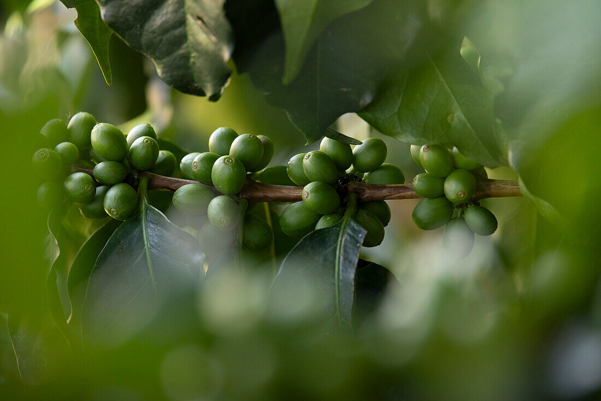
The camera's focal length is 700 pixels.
Query: Any idea how wide the cluster of coffee cherries seen at 104,162 is (millimeters)? A rough figure will do. Don't use digits.
Result: fifty-two millimetres
Query: Between the cluster of coffee cherries seen at 104,162 and the green coffee cherry seen at 298,219, how far is it (millimeters)? A rough figure will do. Don't use digits.
Result: seventy-three millimetres
Query: What's the physical length of the single coffee cherry seen at 384,175 (millimeters)? A rough figure will do. Don't use digits.
Result: fifteen millimetres
Query: Determine the physical width of the green coffee cherry seen at 298,219. Answer in millimeters. A rough figure will do. Don't use digits.
Result: thirteen millimetres
